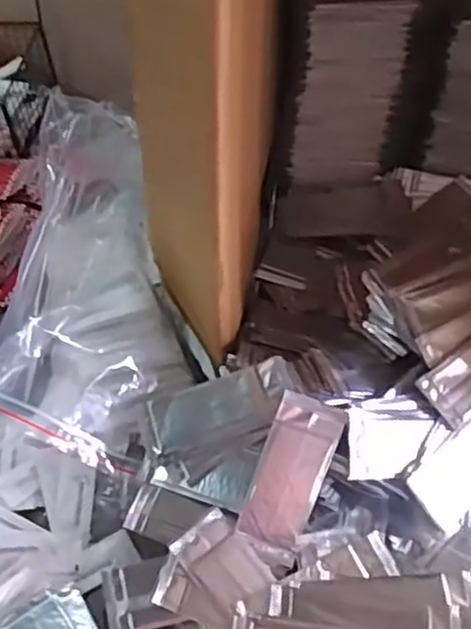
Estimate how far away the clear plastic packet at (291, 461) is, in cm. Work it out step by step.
Edges: (318, 401), (262, 541)
Physical size ≈ 11.0 cm
Apparent size = √((318 − 262)² + (541 − 401)²) = 151 px
Focal length ≈ 710 px
Depth = focal length × physical size / apparent size = 710 × 11.0 / 151 = 51.7 cm
